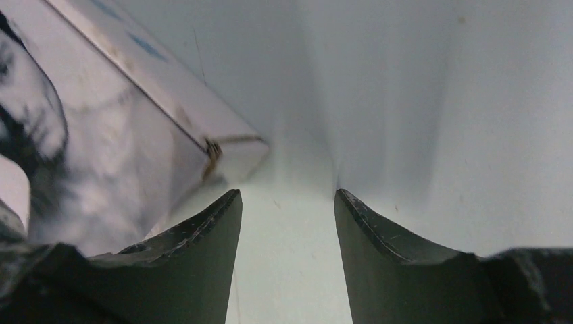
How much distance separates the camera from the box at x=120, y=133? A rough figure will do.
127 mm
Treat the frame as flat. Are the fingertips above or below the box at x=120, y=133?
Below
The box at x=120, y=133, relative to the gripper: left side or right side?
Left
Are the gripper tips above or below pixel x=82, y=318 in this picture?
Above
